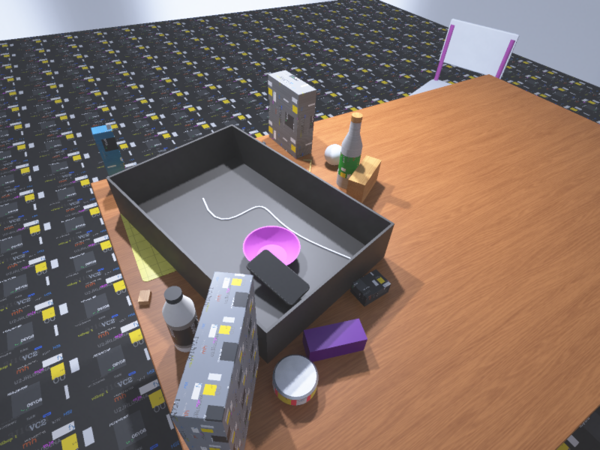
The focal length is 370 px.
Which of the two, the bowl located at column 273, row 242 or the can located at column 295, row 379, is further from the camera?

the bowl

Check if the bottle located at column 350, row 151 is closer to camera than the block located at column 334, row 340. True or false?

false

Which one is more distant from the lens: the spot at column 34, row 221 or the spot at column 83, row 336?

the spot at column 34, row 221

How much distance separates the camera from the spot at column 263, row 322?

31.1 in

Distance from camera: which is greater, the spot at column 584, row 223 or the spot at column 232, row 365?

the spot at column 584, row 223

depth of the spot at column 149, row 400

56.9 in

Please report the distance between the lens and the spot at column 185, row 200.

41.6 in

